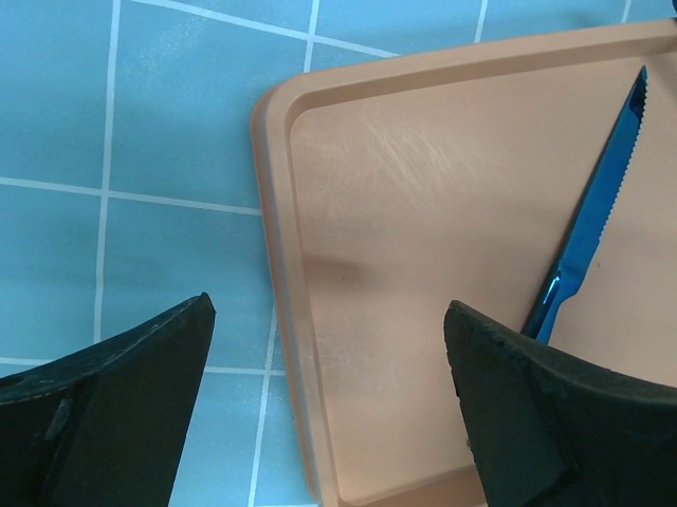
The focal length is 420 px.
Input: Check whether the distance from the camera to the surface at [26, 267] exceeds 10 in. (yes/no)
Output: no
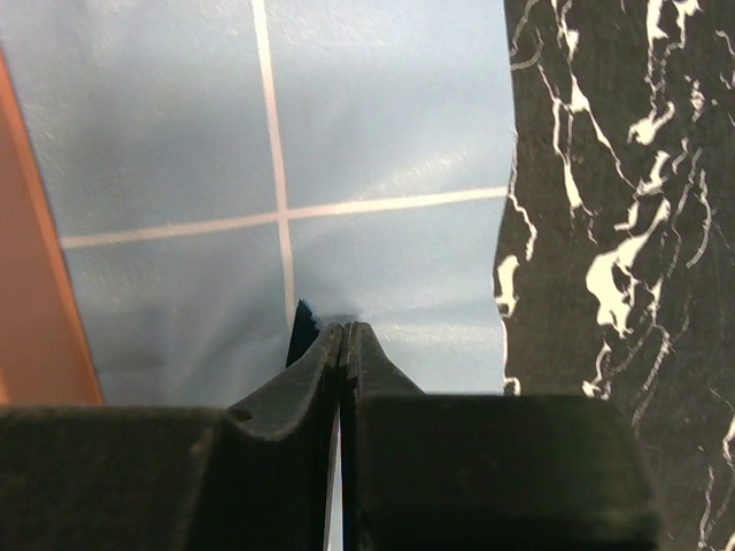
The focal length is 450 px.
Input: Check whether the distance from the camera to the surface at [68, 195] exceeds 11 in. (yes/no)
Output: no
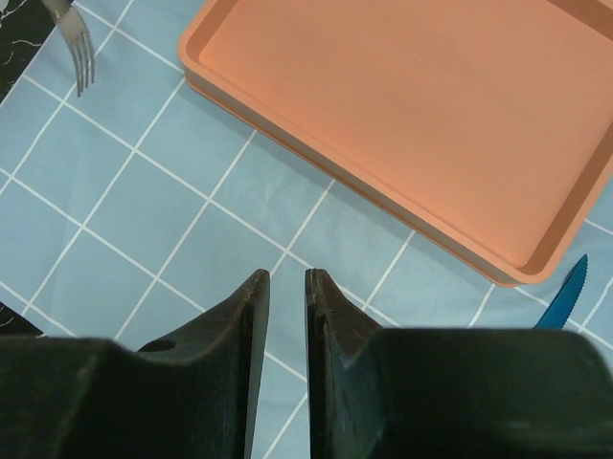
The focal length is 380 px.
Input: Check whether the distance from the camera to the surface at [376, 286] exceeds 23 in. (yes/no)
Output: no
